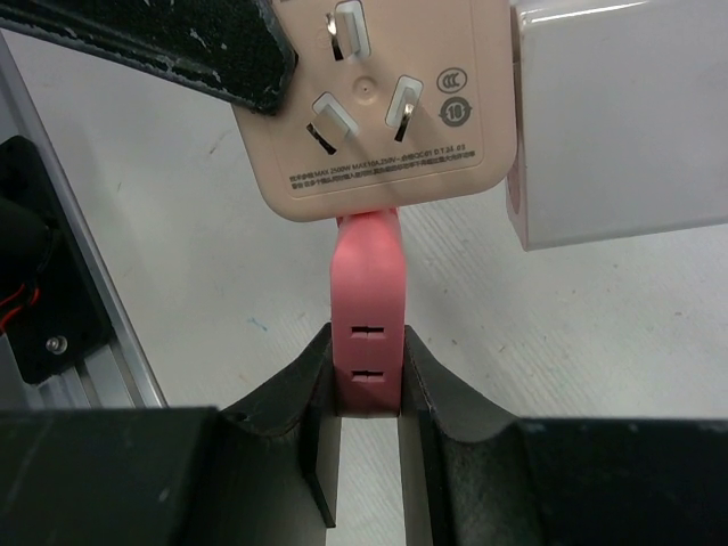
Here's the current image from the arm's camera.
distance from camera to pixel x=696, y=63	3.9 inches
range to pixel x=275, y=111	3.5 inches
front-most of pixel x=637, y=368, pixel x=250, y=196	pixel x=637, y=368
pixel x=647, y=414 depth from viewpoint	9.9 inches
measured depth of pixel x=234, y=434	1.4 inches
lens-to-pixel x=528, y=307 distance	10.9 inches
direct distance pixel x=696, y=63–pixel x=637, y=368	8.2 inches
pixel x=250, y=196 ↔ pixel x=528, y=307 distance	8.2 inches
